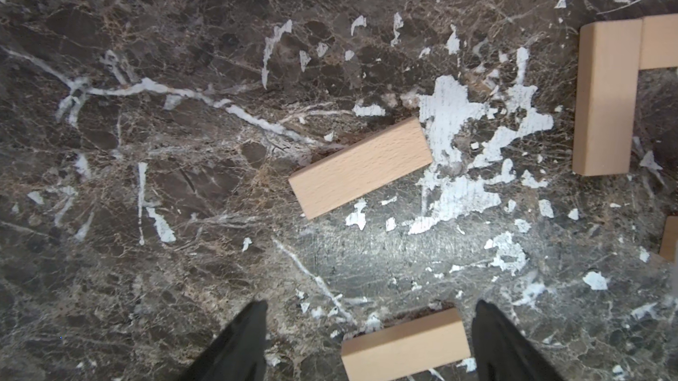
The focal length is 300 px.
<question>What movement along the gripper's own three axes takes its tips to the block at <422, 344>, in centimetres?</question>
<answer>3.7 centimetres to the right, 12.2 centimetres down and 6.9 centimetres forward.</answer>
